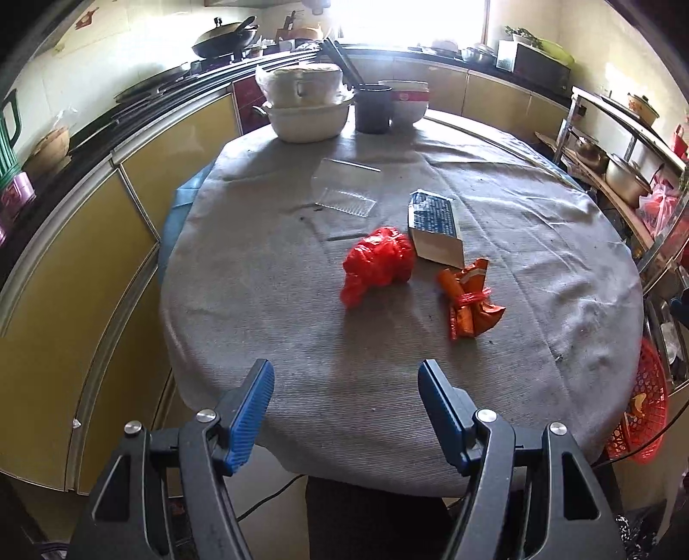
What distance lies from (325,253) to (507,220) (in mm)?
260

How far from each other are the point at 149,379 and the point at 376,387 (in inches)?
20.34

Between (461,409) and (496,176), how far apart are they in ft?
1.520

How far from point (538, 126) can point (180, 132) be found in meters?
1.809

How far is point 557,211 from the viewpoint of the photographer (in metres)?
0.338

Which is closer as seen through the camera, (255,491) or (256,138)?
(256,138)

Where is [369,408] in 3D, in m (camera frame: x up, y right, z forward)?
(-0.084, 0.019, 0.184)

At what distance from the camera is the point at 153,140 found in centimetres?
34.2

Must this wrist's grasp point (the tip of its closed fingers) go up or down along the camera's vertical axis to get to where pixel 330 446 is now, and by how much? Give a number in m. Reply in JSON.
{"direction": "down", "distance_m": 0.073}

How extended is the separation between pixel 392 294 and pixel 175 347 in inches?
8.44

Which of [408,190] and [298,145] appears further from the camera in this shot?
[298,145]

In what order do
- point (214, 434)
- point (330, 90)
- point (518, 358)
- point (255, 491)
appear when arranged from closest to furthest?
point (214, 434) → point (518, 358) → point (330, 90) → point (255, 491)

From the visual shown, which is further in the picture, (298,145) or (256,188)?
(298,145)

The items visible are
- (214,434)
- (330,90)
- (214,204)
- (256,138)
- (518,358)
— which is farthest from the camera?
(256,138)

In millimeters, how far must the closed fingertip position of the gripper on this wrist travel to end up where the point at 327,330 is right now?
95

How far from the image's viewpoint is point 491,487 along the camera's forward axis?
0.045 m

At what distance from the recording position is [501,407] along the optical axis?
178mm

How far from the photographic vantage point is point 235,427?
7.1 centimetres

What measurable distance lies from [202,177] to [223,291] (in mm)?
293

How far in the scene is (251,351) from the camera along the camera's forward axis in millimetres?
211

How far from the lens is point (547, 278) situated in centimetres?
25.3

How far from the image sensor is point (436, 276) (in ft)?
0.839

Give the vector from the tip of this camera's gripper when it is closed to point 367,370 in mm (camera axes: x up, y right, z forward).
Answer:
(-24, 18, 72)

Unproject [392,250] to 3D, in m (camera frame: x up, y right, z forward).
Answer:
(0.038, 0.040, 0.218)

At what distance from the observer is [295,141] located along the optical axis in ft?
1.458

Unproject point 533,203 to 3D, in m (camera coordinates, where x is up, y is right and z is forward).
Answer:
(0.157, 0.322, 0.345)

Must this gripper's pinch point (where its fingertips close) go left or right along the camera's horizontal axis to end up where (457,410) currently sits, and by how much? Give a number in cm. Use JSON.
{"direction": "right", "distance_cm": 4.0}
